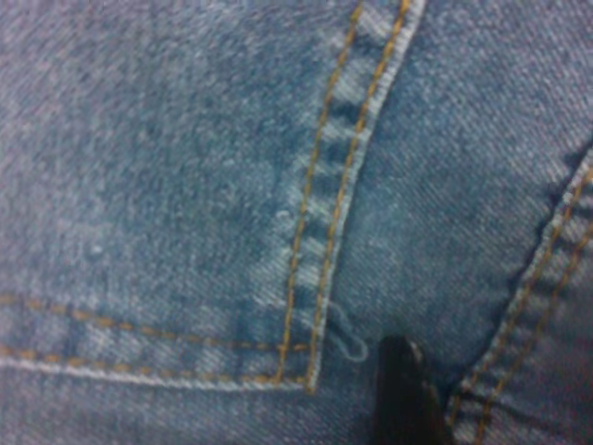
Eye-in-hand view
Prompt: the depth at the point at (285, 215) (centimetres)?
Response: 10.5 centimetres

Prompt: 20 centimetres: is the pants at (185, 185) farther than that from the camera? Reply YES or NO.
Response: NO

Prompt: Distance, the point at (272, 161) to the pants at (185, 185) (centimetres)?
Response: 1.7 centimetres

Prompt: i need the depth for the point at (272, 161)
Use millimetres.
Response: 104 millimetres

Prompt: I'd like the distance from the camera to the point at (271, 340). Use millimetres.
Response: 108 millimetres

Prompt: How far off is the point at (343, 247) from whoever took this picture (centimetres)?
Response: 10.6 centimetres

